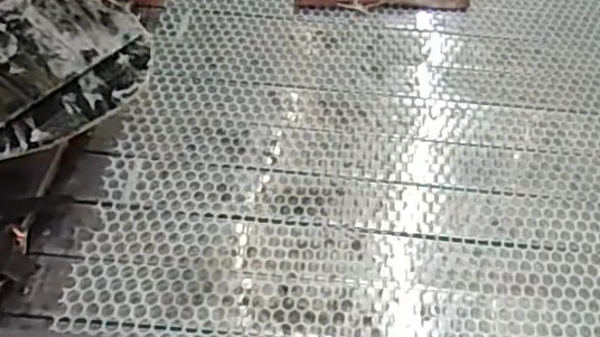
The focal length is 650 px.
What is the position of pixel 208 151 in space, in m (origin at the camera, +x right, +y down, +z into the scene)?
(-0.104, -0.020, 0.770)

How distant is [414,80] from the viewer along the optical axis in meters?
0.844

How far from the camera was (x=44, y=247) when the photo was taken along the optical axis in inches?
27.34

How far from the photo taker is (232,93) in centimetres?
82.6

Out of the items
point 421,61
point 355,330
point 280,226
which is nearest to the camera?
point 355,330

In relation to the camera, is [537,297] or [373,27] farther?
[373,27]

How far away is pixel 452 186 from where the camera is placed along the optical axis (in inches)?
29.36

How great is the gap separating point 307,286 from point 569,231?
0.967 feet

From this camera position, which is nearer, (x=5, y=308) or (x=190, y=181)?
(x=5, y=308)

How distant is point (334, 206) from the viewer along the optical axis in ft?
2.396

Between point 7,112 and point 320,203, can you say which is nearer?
point 7,112

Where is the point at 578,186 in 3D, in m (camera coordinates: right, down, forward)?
(0.325, 0.021, 0.740)

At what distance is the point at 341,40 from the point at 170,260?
1.258 feet

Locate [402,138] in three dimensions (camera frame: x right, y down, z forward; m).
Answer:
(0.126, -0.037, 0.790)

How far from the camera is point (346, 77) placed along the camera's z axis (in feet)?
2.774

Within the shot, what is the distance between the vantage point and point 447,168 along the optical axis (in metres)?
0.762

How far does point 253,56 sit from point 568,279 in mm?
475

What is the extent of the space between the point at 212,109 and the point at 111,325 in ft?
0.929

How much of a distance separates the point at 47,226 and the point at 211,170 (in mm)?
176

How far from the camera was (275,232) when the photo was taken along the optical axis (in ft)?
2.317

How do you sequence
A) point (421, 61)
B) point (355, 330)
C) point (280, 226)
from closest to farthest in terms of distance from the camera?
point (355, 330), point (280, 226), point (421, 61)

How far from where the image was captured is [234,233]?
2.311 feet

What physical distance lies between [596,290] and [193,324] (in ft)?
1.337
